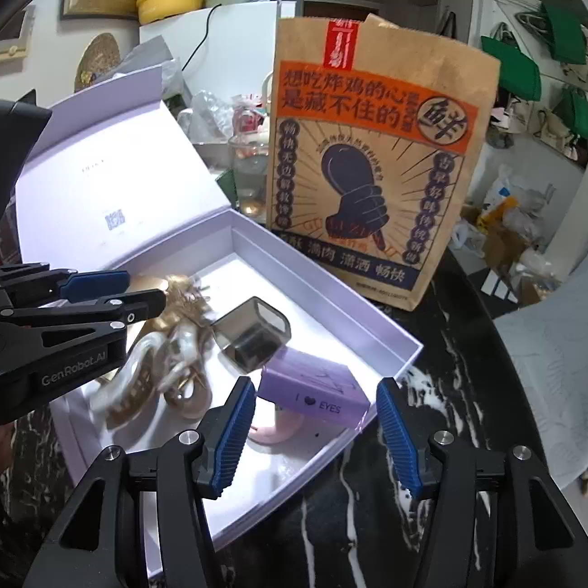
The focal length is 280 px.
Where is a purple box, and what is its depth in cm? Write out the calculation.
Pixel: (308, 384)
Edges: (262, 370), (369, 404)
Span in the image = sqrt((369 - 262)^2 + (404 - 370)^2) = 112 px
Actual span ≈ 4.7 cm
Distance = focal length * actual span / span in the image = 280 * 4.7 / 112 = 11.8 cm
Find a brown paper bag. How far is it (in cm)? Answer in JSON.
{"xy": [381, 115], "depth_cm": 14.6}
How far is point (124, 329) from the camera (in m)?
0.096
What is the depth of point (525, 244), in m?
1.236
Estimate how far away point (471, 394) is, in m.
0.200
